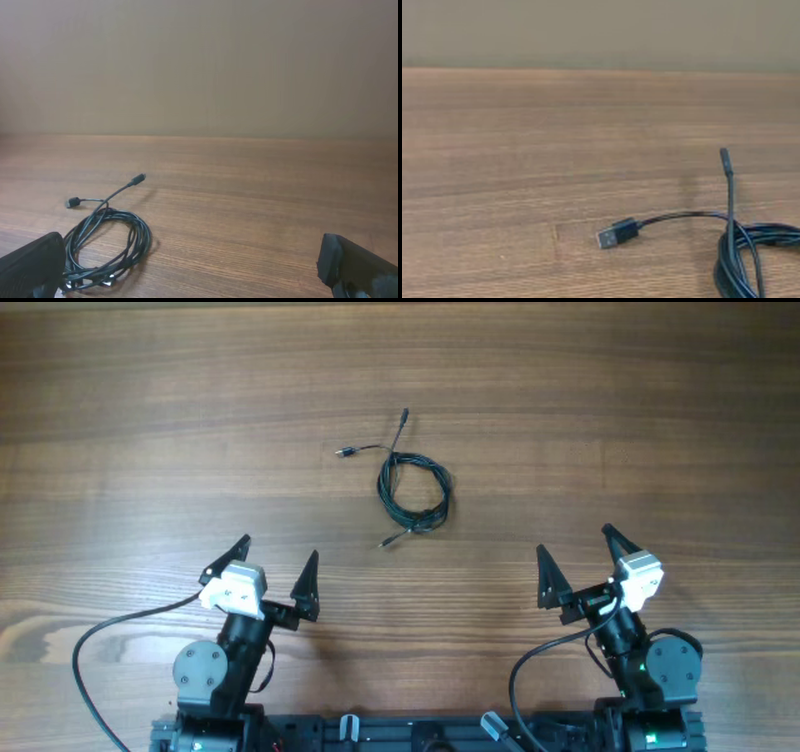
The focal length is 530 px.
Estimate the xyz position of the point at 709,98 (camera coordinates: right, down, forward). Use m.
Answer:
(0.126, -0.058, 0.600)

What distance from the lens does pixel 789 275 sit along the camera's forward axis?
1.181 ft

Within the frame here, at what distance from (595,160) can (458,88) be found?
0.186 m

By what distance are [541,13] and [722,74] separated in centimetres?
23.8

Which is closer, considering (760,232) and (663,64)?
(760,232)

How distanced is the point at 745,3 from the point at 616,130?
26.5 cm

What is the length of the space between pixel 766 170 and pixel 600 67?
0.261 meters

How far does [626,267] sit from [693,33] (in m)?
0.383

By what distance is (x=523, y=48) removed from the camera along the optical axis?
623 millimetres

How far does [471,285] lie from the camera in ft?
1.097

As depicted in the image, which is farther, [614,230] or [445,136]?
[445,136]

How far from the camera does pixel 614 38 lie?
635 millimetres

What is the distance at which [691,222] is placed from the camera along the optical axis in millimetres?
404

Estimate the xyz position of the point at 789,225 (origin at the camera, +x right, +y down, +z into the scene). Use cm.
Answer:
(14.3, 5.8, 39.0)

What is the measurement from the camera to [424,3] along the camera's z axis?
0.577 m

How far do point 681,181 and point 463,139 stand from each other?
0.640 feet

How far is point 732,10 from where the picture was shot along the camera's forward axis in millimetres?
644

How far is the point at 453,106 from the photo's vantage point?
527 millimetres

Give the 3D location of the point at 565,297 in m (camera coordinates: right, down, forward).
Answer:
(-0.021, 0.091, 0.331)

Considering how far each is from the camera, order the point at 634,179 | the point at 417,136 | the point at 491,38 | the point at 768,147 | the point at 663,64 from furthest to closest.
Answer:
1. the point at 663,64
2. the point at 491,38
3. the point at 768,147
4. the point at 417,136
5. the point at 634,179

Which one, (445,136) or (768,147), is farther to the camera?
(768,147)

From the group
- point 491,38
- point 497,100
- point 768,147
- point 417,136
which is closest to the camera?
point 417,136

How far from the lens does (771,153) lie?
0.502 metres
